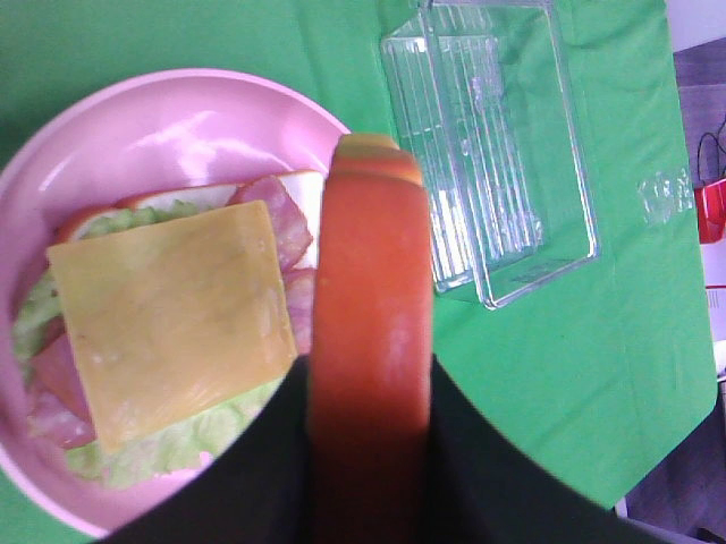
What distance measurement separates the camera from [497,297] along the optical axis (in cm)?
34.9

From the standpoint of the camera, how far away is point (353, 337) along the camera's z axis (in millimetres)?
86

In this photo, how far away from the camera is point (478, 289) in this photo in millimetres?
339

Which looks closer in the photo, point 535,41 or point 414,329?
point 414,329

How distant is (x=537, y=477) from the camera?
0.073 meters

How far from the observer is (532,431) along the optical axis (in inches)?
17.01

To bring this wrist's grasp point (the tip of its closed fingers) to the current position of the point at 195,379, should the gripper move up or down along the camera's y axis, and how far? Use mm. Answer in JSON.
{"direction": "down", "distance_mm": 23}

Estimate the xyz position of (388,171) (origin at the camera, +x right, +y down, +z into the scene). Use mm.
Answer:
(5, -13, 96)

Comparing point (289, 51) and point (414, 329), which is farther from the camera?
point (289, 51)

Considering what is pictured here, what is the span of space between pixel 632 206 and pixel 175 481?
1.590ft

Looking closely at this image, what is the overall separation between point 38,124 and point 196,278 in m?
0.092

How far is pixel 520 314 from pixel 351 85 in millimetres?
217

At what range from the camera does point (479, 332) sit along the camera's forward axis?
1.313ft

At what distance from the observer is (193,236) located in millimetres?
238

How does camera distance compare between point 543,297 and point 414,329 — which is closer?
point 414,329

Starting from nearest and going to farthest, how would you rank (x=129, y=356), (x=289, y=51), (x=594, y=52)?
1. (x=129, y=356)
2. (x=289, y=51)
3. (x=594, y=52)

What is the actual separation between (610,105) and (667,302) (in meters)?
0.213

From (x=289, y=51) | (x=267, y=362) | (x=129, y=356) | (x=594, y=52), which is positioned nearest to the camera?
(x=129, y=356)

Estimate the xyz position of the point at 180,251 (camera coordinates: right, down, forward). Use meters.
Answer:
(-0.075, 0.002, 0.234)

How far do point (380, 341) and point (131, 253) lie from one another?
0.167 meters

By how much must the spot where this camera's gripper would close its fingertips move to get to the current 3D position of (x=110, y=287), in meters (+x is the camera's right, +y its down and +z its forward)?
(-0.097, -0.016, 0.097)

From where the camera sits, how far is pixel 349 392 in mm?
85

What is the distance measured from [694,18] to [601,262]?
398 mm

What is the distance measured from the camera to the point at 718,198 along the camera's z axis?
154.1 centimetres

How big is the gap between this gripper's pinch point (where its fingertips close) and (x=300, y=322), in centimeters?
14.8

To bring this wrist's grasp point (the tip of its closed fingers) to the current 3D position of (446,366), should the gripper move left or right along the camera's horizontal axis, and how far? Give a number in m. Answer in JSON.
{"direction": "right", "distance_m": 0.058}

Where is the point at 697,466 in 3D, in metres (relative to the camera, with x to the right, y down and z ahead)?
(1.413, 0.923, 2.375)
